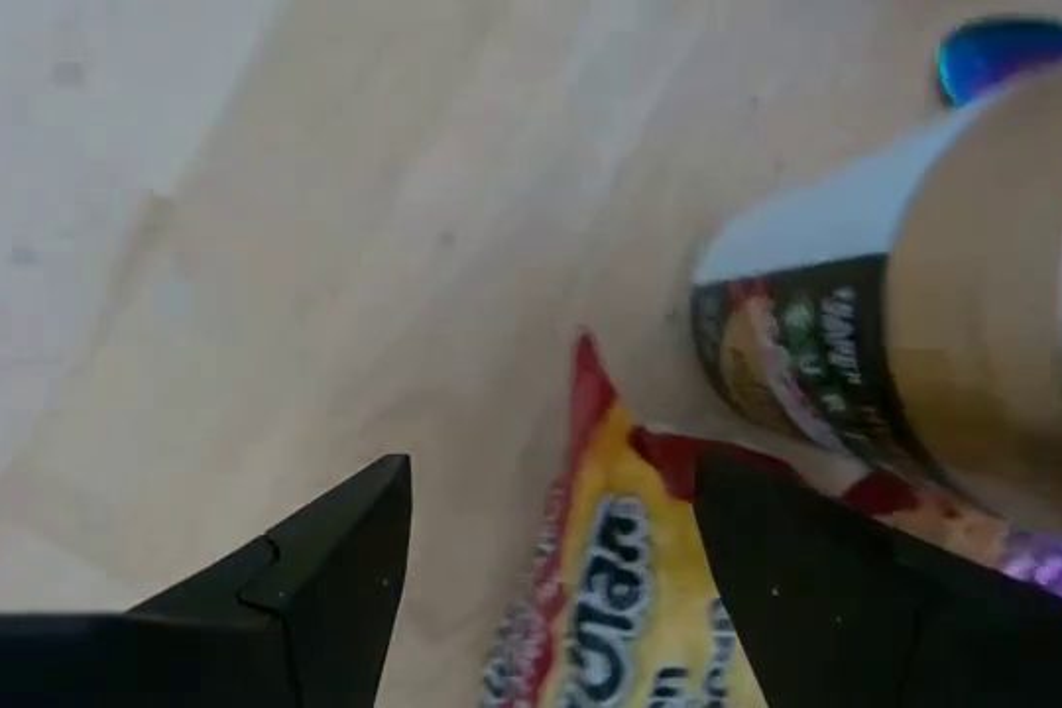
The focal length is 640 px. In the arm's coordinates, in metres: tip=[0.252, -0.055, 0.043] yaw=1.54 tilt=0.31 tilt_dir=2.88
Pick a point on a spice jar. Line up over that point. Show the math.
Spice jar: at (919, 295)
Where the gripper would land: (514, 424)
Error right in the image ≈ 0.043 m
Error up in the image ≈ 0.028 m
Image right, in the arm's axes = (cos(yaw), sin(yaw)) = (cos(1.54), sin(1.54)) = (0.031, 1.000)
Image up, in the arm's axes = (-sin(yaw), cos(yaw)) = (-1.000, 0.031)
Move = error right × image right + error up × image up = 0.043 × (0.031, 1.000) + 0.028 × (-1.000, 0.031) = (-0.027, 0.044) m
Target = tip + move = (0.252, -0.055) + (-0.027, 0.044) = (0.225, -0.011) m
Distance to move = √((-0.027)² + 0.044²) = 0.052 m
Lined up to begin with (within 0.02 m)? 0.052 ≥ 0.02, so no
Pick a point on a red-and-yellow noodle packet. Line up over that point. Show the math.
Red-and-yellow noodle packet: at (612, 589)
Where the gripper would land: (514, 424)
Error right in the image ≈ 0.016 m
Error up in the image ≈ -0.029 m
Image right, in the arm's axes = (cos(yaw), sin(yaw)) = (cos(1.54), sin(1.54)) = (0.031, 1.000)
Image up, in the arm's axes = (-sin(yaw), cos(yaw)) = (-1.000, 0.031)
Move = error right × image right + error up × image up = 0.016 × (0.031, 1.000) + (-0.029) × (-1.000, 0.031) = (0.029, 0.015) m
Target = tip + move = (0.252, -0.055) + (0.029, 0.015) = (0.281, -0.040) m
Distance to move = √(0.029² + 0.015²) = 0.033 m
Lined up to begin with (within 0.02 m)? 0.033 ≥ 0.02, so no
